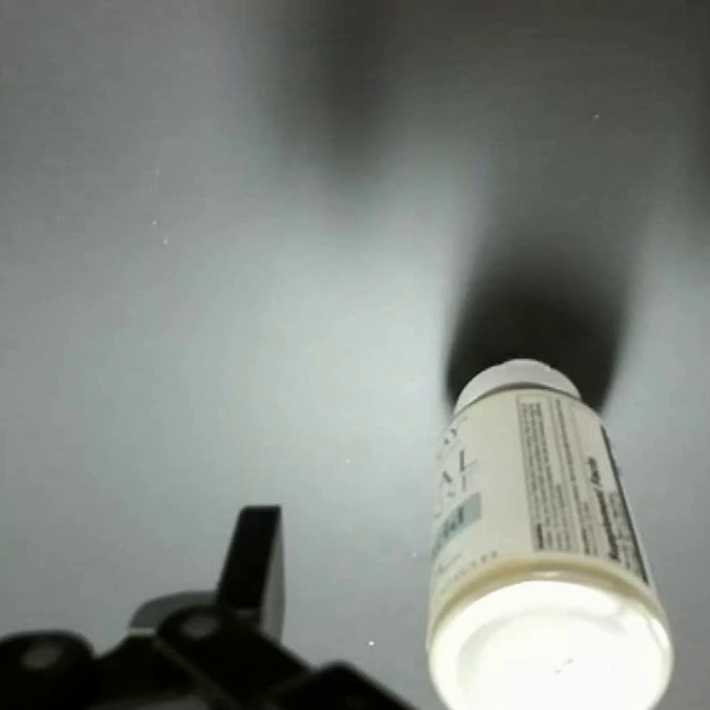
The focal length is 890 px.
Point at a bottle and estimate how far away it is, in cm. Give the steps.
Position in the image: (547, 625)
Endpoints: (433, 547), (641, 547)
Apparent size = 641 - 433 = 208 px
Real size ≈ 4.5 cm
Depth = focal length × real size / apparent size = 890 × 4.5 / 208 = 19.3 cm
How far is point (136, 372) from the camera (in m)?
0.279
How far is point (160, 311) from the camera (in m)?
0.268
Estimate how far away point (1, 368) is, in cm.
28.3
